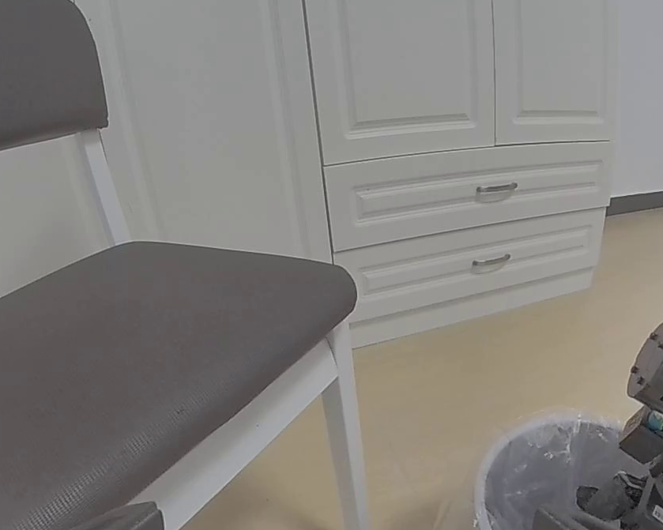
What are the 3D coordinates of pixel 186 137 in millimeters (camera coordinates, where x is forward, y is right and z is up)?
(723, -265, 239)

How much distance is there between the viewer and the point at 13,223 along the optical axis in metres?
0.68

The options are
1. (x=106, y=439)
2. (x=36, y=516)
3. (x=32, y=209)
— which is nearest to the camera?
(x=36, y=516)

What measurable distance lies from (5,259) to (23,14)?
1.687ft

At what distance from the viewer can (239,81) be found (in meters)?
0.71

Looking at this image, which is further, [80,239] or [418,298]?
[418,298]

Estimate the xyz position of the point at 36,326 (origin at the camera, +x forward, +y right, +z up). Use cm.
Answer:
(30.1, -25.2, -4.7)

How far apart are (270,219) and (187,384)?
62.7 centimetres

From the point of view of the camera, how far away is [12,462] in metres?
0.16

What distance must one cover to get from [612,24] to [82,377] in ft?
4.12

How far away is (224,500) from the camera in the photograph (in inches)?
24.13

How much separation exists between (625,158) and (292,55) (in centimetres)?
170.4

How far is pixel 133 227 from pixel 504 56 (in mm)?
849

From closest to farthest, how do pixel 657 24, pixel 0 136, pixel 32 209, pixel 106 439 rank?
pixel 106 439
pixel 0 136
pixel 32 209
pixel 657 24

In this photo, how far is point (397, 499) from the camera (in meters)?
0.58

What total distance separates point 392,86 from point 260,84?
0.26 metres

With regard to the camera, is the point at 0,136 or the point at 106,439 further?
the point at 0,136

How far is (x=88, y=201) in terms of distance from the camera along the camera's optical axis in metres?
0.71

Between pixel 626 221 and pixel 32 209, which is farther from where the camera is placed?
pixel 626 221

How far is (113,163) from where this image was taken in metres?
0.70

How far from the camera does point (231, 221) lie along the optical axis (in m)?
0.80

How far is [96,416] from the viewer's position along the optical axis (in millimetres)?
192

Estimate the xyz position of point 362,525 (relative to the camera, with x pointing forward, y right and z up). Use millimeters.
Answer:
(440, 37, -319)
